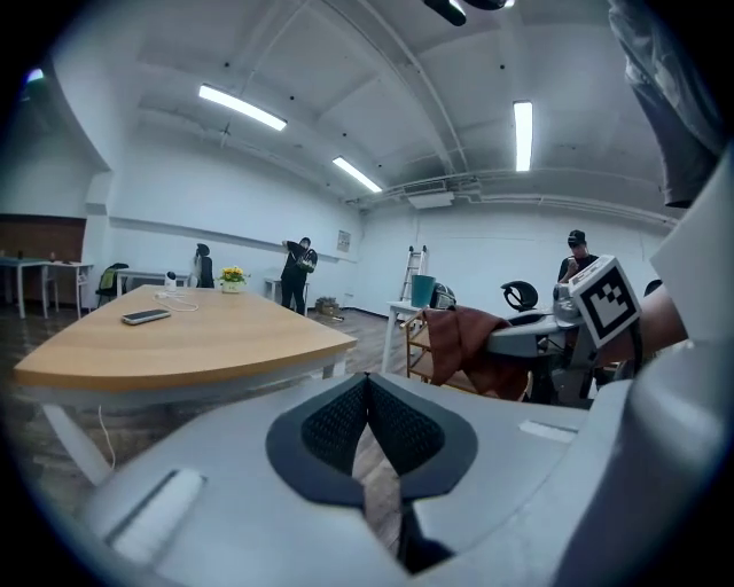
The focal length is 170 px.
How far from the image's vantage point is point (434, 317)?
23.3cm

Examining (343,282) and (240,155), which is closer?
(240,155)

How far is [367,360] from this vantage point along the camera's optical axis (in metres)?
1.957

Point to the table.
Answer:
(172, 345)

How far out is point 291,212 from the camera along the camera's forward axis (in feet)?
10.898

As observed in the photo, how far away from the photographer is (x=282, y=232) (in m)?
3.268

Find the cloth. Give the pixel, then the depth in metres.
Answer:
(466, 345), 0.195 metres

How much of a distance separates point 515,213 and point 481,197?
848 millimetres

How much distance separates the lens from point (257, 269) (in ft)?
10.048

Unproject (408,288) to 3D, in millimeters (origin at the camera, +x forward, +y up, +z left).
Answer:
(4012, 47, -1022)

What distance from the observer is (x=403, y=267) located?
4189mm

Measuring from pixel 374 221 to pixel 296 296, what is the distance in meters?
3.085

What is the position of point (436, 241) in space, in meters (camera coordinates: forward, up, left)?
(3.694, 1.117, -1.608)

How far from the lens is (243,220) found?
264.0cm

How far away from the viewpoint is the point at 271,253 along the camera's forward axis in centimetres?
322.8

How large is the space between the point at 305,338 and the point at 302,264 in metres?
2.545

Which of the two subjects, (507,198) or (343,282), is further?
(343,282)

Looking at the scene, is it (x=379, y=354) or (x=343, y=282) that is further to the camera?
(x=343, y=282)

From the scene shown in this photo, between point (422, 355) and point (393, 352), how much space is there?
1181 millimetres
